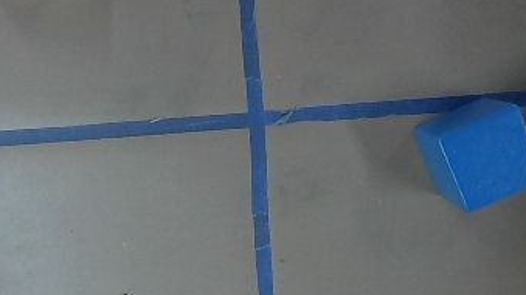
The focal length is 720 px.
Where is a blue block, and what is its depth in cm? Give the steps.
Pixel: (480, 151)
Edge pixels: (461, 108), (499, 200)
Span in the image = √((499 − 461)² + (200 − 108)²) = 100 px
Real span ≈ 6.1 cm
Distance = focal length × real span / span in the image = 720 × 6.1 / 100 = 43.9 cm
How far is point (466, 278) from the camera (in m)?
0.473
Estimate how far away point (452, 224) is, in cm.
46.7
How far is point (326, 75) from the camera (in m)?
0.454
